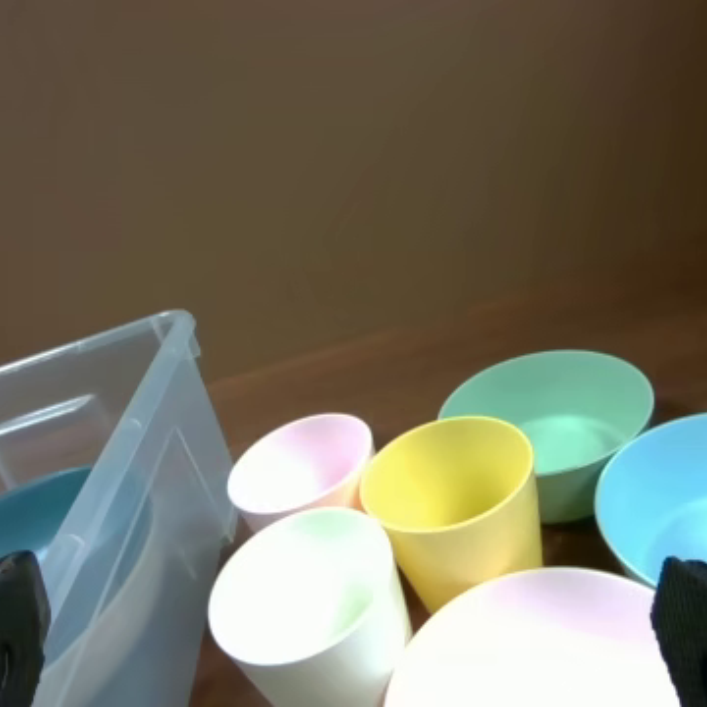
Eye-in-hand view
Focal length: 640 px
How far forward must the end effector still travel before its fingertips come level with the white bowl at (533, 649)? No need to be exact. Roughly 11 cm
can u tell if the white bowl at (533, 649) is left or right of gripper Right
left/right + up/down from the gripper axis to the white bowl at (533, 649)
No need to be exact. 7 cm to the right, then 14 cm down
